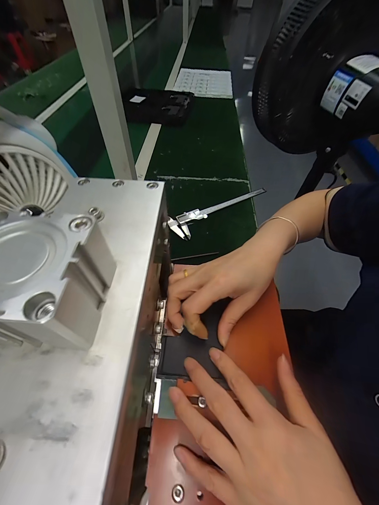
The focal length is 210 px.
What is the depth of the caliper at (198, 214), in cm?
52.1
